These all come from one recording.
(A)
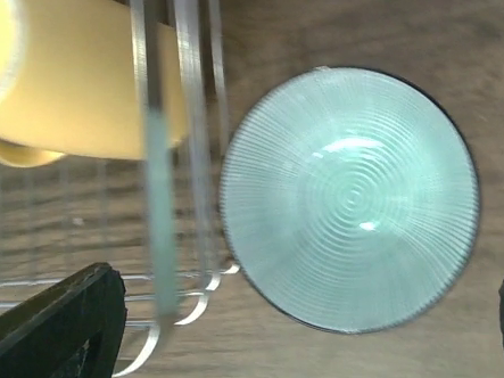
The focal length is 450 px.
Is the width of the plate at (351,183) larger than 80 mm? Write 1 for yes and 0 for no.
1
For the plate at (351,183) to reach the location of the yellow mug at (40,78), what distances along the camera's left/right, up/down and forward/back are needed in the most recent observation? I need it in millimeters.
Left by 122 mm, up by 47 mm, back by 62 mm.
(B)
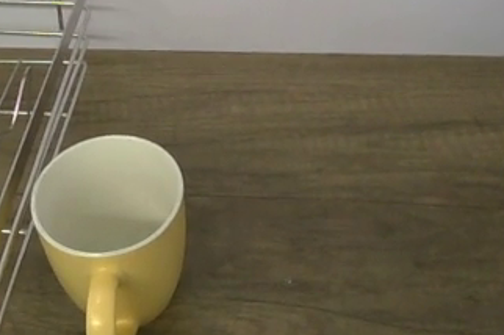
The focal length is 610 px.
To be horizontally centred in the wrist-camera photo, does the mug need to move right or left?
Right.
